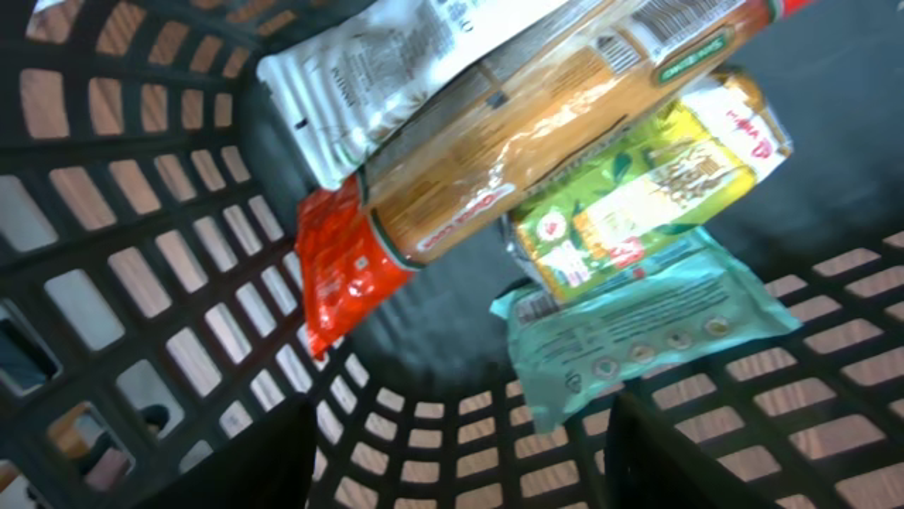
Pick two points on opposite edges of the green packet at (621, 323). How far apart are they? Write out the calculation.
Actual size ≈ 13.1 cm
Endpoints: (514, 368), (749, 271)
Size in pixels = sqrt((749 - 514)^2 + (368 - 271)^2) = 254 px
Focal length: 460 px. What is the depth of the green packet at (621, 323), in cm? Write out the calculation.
Distance = focal length * actual size / size in pixels = 460 * 13.1 / 254 = 23.7 cm
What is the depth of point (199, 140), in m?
0.22
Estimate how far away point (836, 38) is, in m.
0.24
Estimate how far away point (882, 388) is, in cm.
17.3
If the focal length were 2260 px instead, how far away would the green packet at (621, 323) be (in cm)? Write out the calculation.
Distance = focal length * actual size / size in pixels = 2260 * 13.1 / 254 = 116.6 cm
